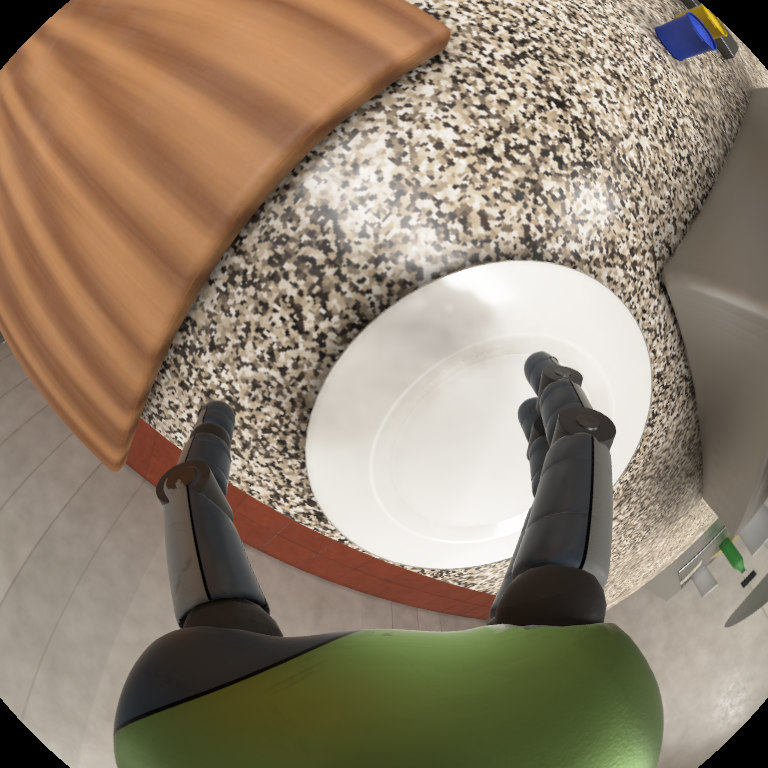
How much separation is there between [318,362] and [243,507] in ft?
5.510

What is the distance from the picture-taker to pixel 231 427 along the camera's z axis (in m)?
0.117

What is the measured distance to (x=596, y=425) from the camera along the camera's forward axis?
6.4 centimetres

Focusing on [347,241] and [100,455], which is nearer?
[347,241]

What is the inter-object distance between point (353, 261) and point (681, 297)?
0.236 meters

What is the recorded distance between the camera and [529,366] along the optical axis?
4.52 inches

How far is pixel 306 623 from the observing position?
1460mm

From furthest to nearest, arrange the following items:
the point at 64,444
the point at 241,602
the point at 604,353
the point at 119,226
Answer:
1. the point at 64,444
2. the point at 604,353
3. the point at 119,226
4. the point at 241,602

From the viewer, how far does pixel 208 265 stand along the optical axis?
13.2 cm

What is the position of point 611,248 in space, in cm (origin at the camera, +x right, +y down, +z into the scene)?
(15.1, -9.0, 14.4)

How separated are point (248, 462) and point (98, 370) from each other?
140 millimetres

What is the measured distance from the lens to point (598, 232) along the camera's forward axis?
14.0 cm

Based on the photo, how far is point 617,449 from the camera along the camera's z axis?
0.198 m

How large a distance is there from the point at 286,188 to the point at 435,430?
17.3 cm

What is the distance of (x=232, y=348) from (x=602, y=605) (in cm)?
20.0

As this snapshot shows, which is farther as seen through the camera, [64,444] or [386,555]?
[64,444]

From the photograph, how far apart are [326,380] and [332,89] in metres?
0.154

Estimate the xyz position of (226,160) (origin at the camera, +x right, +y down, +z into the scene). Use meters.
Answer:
(-0.076, -0.108, 0.102)

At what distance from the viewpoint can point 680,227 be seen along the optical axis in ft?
0.424

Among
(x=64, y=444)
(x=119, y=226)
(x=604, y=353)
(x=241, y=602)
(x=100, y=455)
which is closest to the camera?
(x=241, y=602)

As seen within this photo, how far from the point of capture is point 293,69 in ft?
0.267

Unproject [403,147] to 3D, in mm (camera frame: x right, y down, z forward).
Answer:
(10, -125, 123)

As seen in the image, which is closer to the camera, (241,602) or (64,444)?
(241,602)
